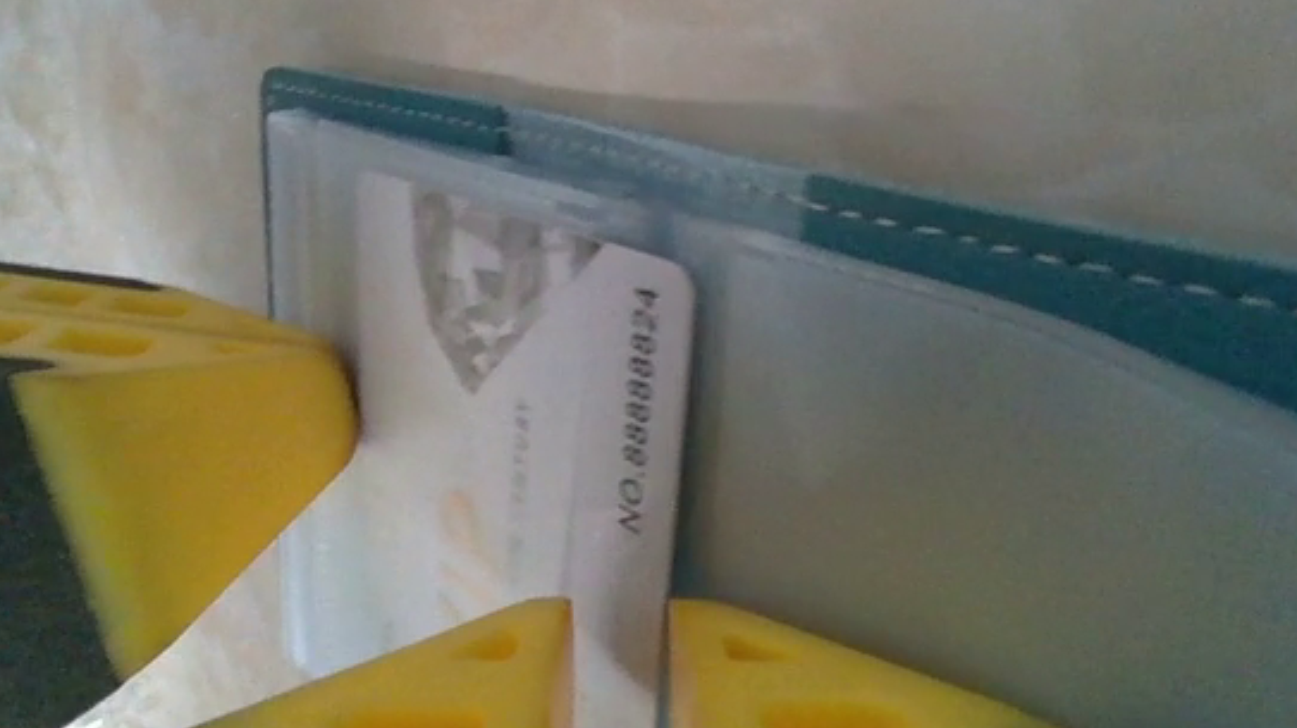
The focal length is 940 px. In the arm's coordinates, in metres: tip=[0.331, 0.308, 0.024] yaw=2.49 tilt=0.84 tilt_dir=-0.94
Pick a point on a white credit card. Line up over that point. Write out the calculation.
White credit card: at (552, 402)
Going straight down, the gripper lands at: (670, 622)
Error right in the image ≈ -0.017 m
Error up in the image ≈ 0.020 m
Image right, in the arm's axes = (cos(yaw), sin(yaw)) = (cos(2.49), sin(2.49)) = (-0.795, 0.606)
Image up, in the arm's axes = (-sin(yaw), cos(yaw)) = (-0.606, -0.795)
Move = error right * image right + error up * image up = -0.017 * (-0.795, 0.606) + 0.020 * (-0.606, -0.795) = (0.001, -0.026) m
Goal = tip + move = (0.331, 0.308) + (0.001, -0.026) = (0.332, 0.282) m
Distance to move = sqrt(0.001^2 + (-0.026)^2) = 0.026 m
Lined up already (within 0.02 m)? 0.026 >= 0.02, so no
